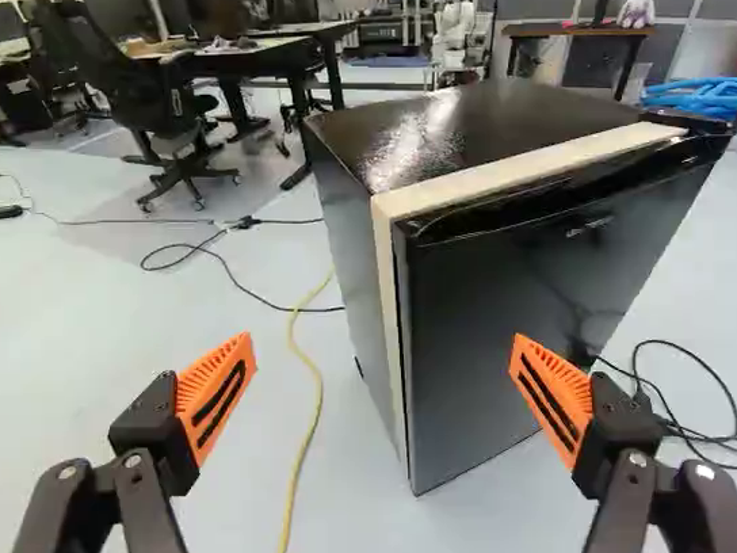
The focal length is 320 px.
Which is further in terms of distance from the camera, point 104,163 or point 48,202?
point 104,163

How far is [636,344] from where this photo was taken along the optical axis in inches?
41.88

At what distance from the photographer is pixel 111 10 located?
6.972 ft

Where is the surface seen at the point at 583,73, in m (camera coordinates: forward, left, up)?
(2.752, -1.907, 1.799)

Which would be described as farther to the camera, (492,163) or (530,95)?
(530,95)

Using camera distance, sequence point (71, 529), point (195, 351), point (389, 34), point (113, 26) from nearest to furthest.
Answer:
point (71, 529) < point (195, 351) < point (113, 26) < point (389, 34)

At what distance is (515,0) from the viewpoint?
2.69 m

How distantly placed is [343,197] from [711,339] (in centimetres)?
139.0

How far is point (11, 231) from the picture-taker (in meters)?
2.20

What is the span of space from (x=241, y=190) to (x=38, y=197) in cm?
170.6

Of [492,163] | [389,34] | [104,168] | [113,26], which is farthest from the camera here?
[389,34]

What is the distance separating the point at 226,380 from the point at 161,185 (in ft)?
8.47

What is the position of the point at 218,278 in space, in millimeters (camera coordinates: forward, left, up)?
(1570, 710, -12)

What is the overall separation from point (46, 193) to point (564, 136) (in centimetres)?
361.3

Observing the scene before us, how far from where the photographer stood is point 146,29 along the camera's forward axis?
7.513 ft

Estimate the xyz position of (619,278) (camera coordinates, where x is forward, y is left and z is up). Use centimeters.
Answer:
(49.4, -39.9, -0.4)

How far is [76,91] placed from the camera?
146.37 inches

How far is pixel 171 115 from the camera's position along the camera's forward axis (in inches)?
70.66

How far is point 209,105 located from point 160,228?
86.0cm

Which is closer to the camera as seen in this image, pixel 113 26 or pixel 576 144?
pixel 576 144

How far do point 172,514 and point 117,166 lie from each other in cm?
373.0

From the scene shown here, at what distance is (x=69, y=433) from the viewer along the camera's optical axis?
3.434 feet

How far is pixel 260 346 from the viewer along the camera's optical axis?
4.034ft
